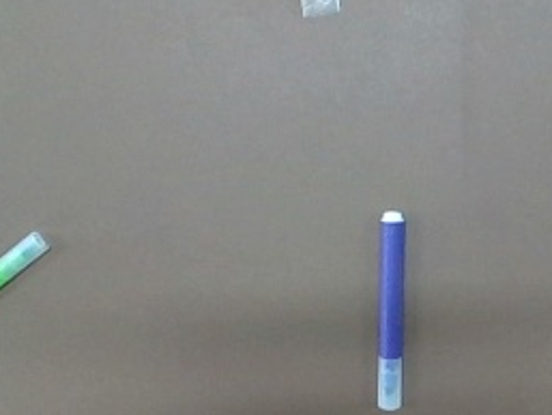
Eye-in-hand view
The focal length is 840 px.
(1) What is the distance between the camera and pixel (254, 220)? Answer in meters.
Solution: 0.558 meters.
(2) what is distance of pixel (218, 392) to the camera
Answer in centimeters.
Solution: Looks like 57.5 centimeters.
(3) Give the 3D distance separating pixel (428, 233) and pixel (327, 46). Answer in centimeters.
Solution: Around 13.8 centimeters, point to point.
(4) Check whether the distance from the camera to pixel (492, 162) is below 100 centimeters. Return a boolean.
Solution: true
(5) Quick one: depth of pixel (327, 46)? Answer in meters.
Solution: That's 0.540 meters.
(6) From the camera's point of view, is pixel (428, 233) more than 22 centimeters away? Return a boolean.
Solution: true
